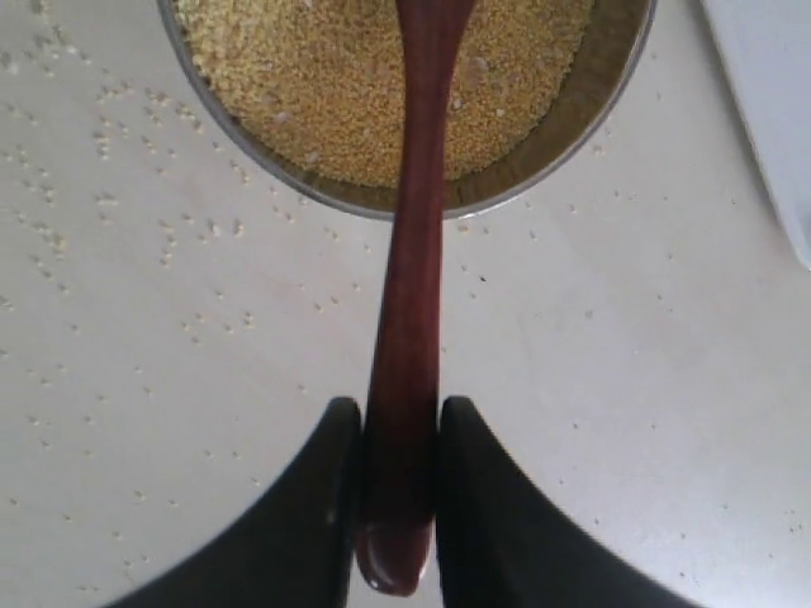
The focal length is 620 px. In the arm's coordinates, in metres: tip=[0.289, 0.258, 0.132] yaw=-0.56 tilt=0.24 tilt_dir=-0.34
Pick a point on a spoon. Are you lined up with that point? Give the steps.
Spoon: pixel (393, 544)
Going straight down, the gripper lands at: (400, 443)
Gap right in the image ~ -0.005 m
Gap up in the image ~ -0.007 m
Image right, in the arm's axes = (cos(yaw), sin(yaw)) = (cos(-0.56), sin(-0.56)) = (0.847, -0.531)
Image up, in the arm's axes = (-sin(yaw), cos(yaw)) = (0.531, 0.847)
Move = gap right * image right + gap up * image up = -0.005 * (0.847, -0.531) + (-0.007) * (0.531, 0.847) = (-0.008, -0.003) m
New position = tip + move = (0.289, 0.258) + (-0.008, -0.003) = (0.281, 0.255) m
Length of the move = sqrt((-0.008)**2 + (-0.003)**2) = 0.009 m
Lined up (within 0.02 m)? 0.009 < 0.02, so yes
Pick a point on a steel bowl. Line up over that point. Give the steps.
Steel bowl: pixel (615, 37)
Going straight down, the gripper lands at: (400, 443)
Gap right in the image ~ 0.087 m
Gap up in the image ~ 0.080 m
Image right, in the arm's axes = (cos(yaw), sin(yaw)) = (cos(-0.56), sin(-0.56)) = (0.847, -0.531)
Image up, in the arm's axes = (-sin(yaw), cos(yaw)) = (0.531, 0.847)
Move = gap right * image right + gap up * image up = 0.087 * (0.847, -0.531) + 0.080 * (0.531, 0.847) = (0.116, 0.022) m
New position = tip + move = (0.289, 0.258) + (0.116, 0.022) = (0.405, 0.280) m
Length of the move = sqrt(0.116**2 + 0.022**2) = 0.118 m
Lined up already (within 0.02 m)? 0.118 >= 0.02, so no
